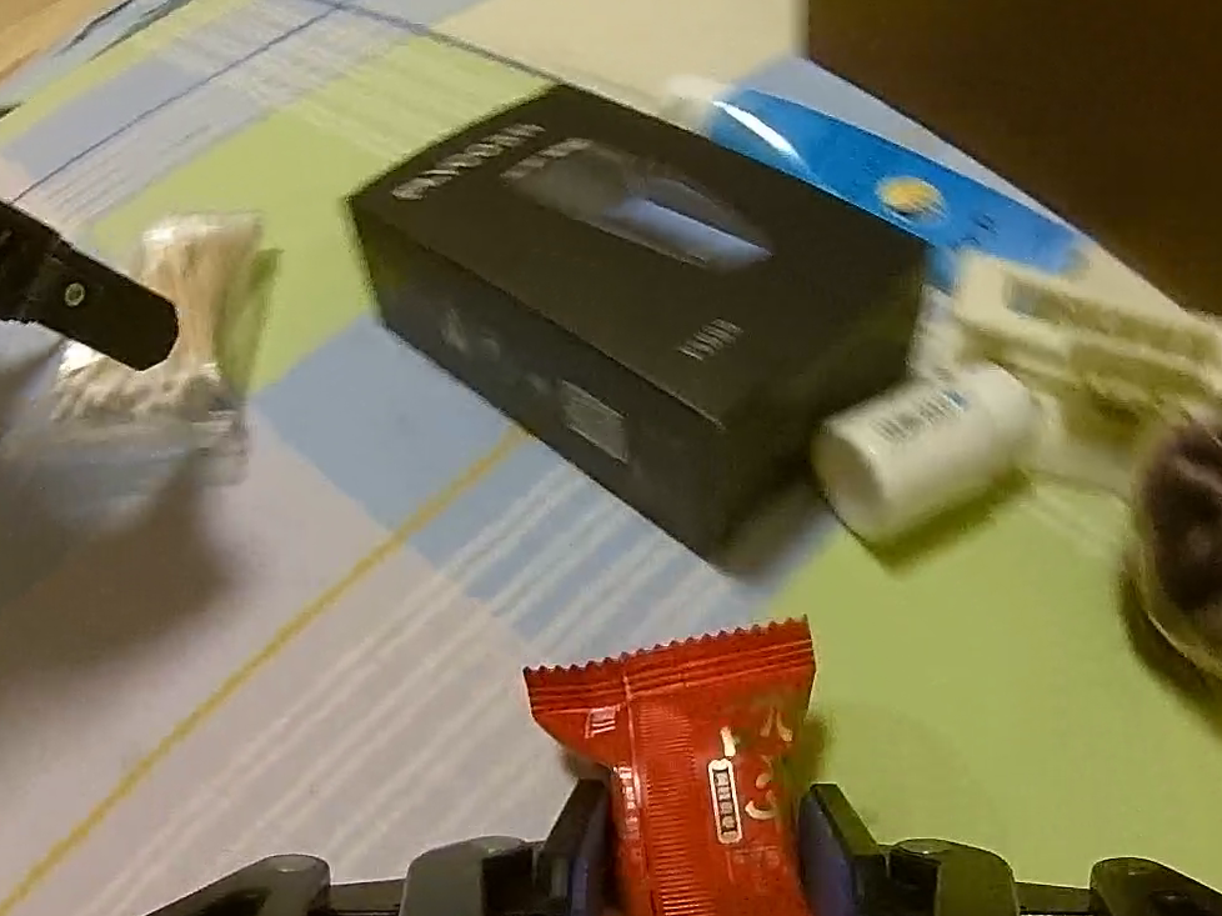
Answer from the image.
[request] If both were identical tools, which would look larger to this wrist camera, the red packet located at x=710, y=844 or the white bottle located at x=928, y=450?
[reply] the red packet
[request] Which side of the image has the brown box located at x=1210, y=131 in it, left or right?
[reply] right
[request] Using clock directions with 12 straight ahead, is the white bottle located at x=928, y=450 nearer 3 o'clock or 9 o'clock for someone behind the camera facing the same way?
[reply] 3 o'clock
